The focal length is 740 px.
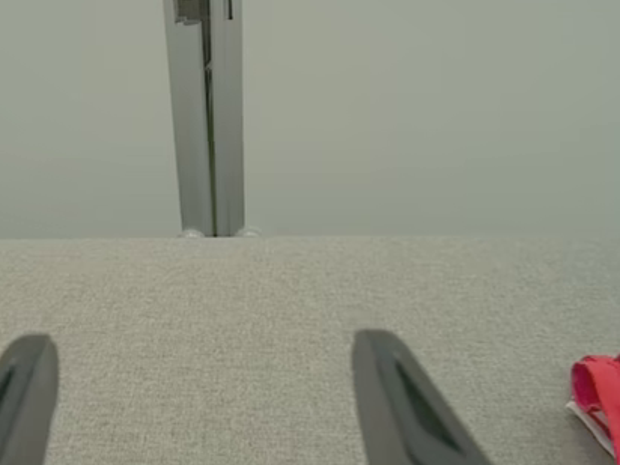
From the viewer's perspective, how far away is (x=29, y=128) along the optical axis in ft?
2.594

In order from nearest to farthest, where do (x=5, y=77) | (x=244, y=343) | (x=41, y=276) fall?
1. (x=244, y=343)
2. (x=41, y=276)
3. (x=5, y=77)

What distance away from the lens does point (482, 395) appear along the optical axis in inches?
14.44

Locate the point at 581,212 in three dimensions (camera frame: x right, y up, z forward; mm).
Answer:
(280, 18, 845)

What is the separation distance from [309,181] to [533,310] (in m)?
0.413

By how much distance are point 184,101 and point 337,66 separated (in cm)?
16.1

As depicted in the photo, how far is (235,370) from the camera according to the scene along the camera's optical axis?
374 mm

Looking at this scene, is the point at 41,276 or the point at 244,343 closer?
the point at 244,343

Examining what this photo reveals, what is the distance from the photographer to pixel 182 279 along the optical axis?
1.538ft

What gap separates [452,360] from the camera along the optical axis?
0.392m

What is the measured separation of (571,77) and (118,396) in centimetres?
59.9

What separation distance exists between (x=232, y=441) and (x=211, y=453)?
11 mm

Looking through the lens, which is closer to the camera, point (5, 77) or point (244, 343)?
point (244, 343)

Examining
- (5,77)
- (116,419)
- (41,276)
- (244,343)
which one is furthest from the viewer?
(5,77)

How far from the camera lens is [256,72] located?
778mm

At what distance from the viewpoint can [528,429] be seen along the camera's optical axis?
0.346 meters

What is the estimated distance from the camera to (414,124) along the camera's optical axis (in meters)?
0.803

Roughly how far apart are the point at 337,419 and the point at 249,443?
0.044 metres

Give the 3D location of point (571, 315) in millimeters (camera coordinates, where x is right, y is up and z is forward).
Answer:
(143, -48, 442)

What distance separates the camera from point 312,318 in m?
0.424

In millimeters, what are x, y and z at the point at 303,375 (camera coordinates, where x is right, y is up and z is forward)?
(-3, -72, 372)

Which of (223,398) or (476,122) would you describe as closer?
(223,398)

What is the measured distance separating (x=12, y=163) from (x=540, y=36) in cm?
55.9
